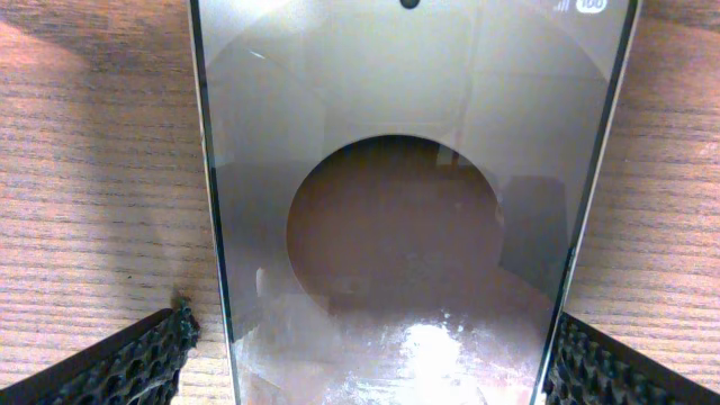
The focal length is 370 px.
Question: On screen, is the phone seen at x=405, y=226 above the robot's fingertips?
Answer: yes

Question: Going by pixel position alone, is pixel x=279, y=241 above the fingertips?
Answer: yes

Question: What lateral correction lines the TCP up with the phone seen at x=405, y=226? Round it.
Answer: 0.01m to the right

